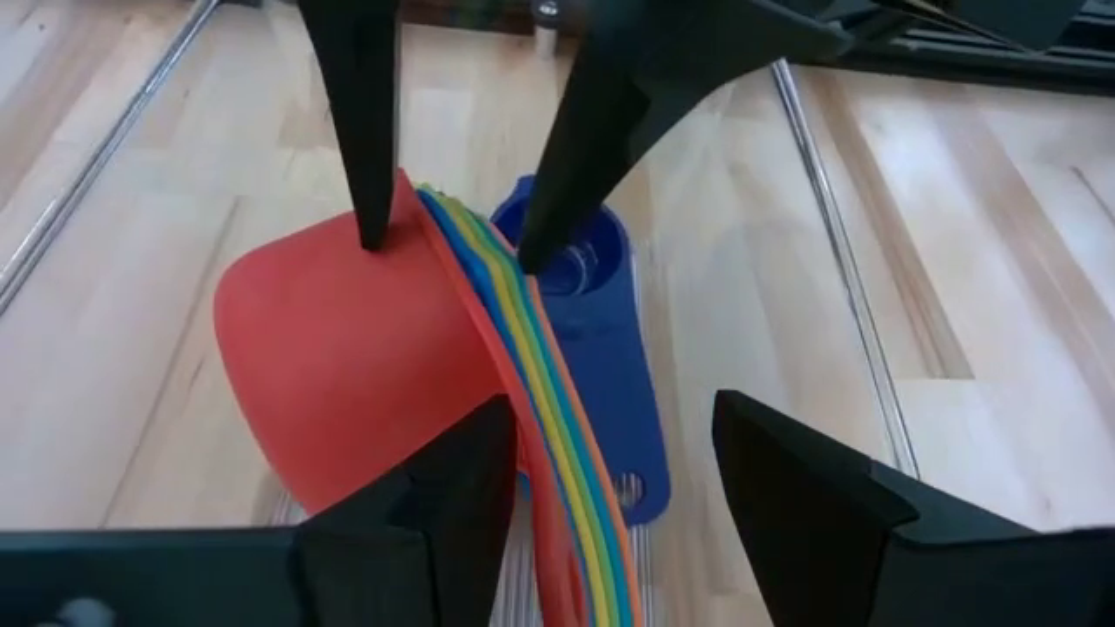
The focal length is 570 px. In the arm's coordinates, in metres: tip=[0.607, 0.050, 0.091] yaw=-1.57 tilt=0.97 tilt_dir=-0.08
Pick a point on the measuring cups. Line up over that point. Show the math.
Measuring cups: at (349, 366)
Spot straight below the gripper: (562, 534)
Error right in the image ≈ -0.054 m
Error up in the image ≈ 0.012 m
Image right, in the arm's axes = (cos(yaw), sin(yaw)) = (cos(-1.57), sin(-1.57)) = (0.001, -1.000)
Image up, in the arm's axes = (-sin(yaw), cos(yaw)) = (1.000, 0.001)
Move = error right × image right + error up × image up = -0.054 × (0.001, -1.000) + 0.012 × (1.000, 0.001) = (0.012, 0.054) m
New position = tip + move = (0.607, 0.050) + (0.012, 0.054) = (0.619, 0.104) m
Distance to move = √(0.012² + 0.054²) = 0.055 m
Lined up to begin with (within 0.02 m)? 0.055 ≥ 0.02, so no
